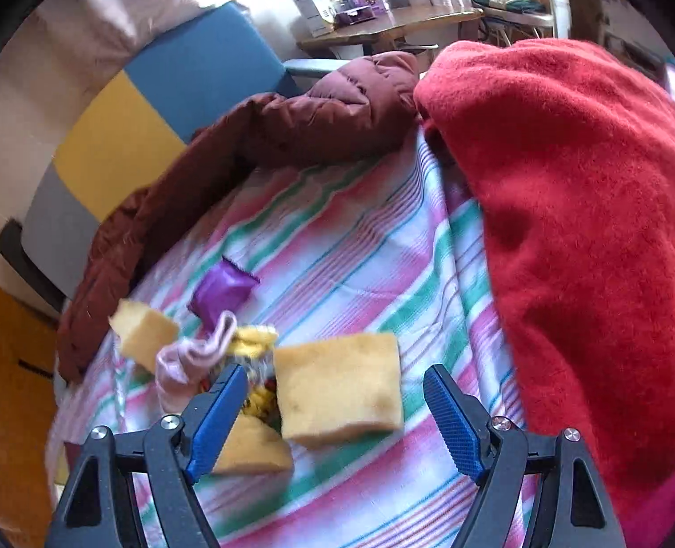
distance the purple packet seen at (x=222, y=289) and the surface at (x=109, y=390) 28.1 cm
Estimate the distance that separates the surface at (x=465, y=204) and the surface at (x=178, y=246). 33.7 cm
What's the camera's distance to the purple packet seen at (x=222, y=289)? 21.4 cm
Which is further off, the surface at (x=178, y=246) or the surface at (x=189, y=354)? The surface at (x=178, y=246)
Check whether the surface at (x=498, y=243) lies at a greater depth than the surface at (x=109, y=390). No
Can you tell how far the surface at (x=465, y=204) is from the camera? 19.2 cm
the depth at the surface at (x=176, y=467)? 4.7 cm
